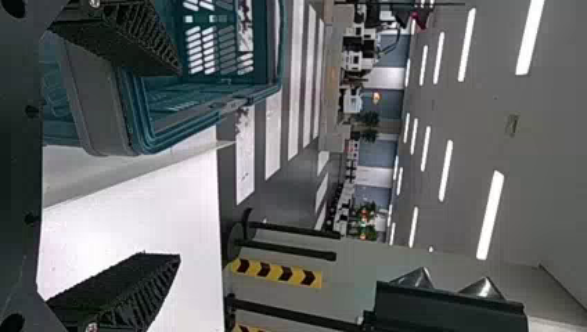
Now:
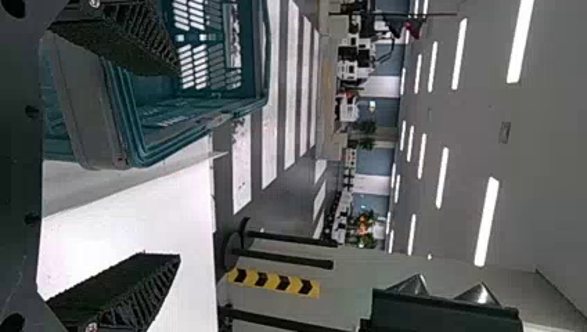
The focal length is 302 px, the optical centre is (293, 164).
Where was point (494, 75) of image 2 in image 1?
[503, 66]
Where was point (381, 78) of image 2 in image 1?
[385, 69]
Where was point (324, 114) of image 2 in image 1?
[328, 105]
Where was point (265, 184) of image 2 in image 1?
[268, 175]
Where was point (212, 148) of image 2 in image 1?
[216, 138]
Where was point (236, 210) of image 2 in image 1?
[239, 201]
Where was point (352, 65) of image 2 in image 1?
[356, 56]
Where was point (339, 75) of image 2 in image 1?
[344, 65]
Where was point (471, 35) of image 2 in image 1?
[479, 25]
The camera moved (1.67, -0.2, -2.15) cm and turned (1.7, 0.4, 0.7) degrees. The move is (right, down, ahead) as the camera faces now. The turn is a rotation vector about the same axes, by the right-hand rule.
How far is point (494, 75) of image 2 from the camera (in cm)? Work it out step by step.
In image 1: (503, 66)
Lens distortion: small
Corrected for the turn = (503, 66) rotated by (-1.7, -0.4, -0.7) degrees = (497, 74)
Shift in x = 497 - 494 = 3 px, too small to triangulate
Depth ≈ 399.4 cm
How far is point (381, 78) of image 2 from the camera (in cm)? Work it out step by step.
In image 1: (385, 69)
Lens distortion: small
Corrected for the turn = (385, 69) rotated by (-1.7, -0.4, -0.7) degrees = (381, 78)
Shift in x = 381 - 381 = 0 px, too small to triangulate
Depth ≈ 1214.7 cm
